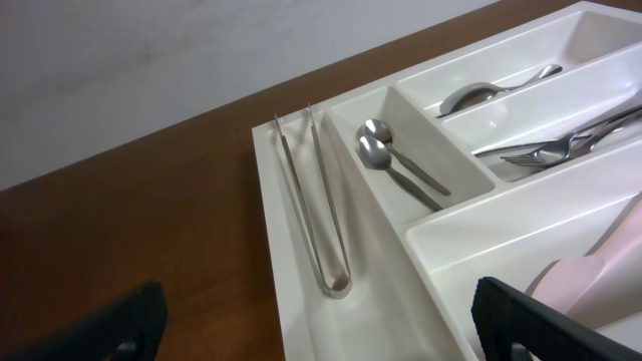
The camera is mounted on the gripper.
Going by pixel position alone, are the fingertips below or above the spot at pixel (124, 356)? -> In the camera image, the fingertips are above the spot at pixel (124, 356).
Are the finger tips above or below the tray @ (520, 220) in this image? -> In the image, the finger tips are below the tray @ (520, 220).
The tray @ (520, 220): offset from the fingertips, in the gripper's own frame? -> Shift 15.0 centimeters right, 6.2 centimeters down and 13.6 centimeters forward.
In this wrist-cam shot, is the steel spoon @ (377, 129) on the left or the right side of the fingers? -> I'd say right.
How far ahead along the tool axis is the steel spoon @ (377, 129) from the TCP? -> 31.1 centimeters ahead.
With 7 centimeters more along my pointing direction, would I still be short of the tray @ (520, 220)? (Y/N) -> Y
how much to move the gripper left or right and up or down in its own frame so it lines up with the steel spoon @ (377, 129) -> Go 6.7 centimeters right and 4.6 centimeters down.
